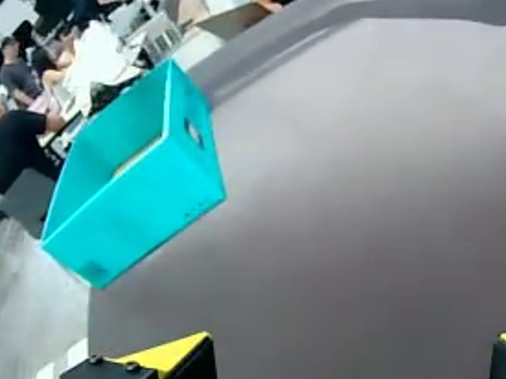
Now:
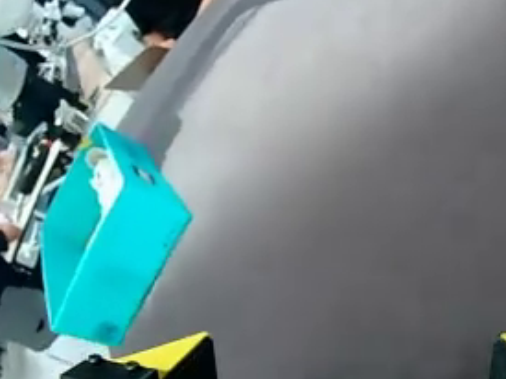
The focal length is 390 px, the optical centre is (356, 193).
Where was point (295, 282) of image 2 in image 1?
[302, 321]
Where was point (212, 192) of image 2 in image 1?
[258, 180]
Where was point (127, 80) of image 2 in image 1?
[221, 25]
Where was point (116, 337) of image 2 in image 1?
[103, 280]
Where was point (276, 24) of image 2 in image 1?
[388, 32]
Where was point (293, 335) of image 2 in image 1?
[276, 375]
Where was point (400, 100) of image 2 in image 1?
[491, 172]
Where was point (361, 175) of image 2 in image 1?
[419, 239]
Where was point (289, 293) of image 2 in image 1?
[291, 330]
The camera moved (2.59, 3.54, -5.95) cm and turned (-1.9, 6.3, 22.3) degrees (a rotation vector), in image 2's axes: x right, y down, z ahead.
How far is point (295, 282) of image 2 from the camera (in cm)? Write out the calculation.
In image 1: (302, 321)
Lens distortion: too large to triangulate
Depth by eye: about 44.3 cm
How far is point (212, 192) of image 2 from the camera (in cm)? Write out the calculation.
In image 1: (258, 180)
Lens distortion: too large to triangulate
Depth by eye: about 59.9 cm
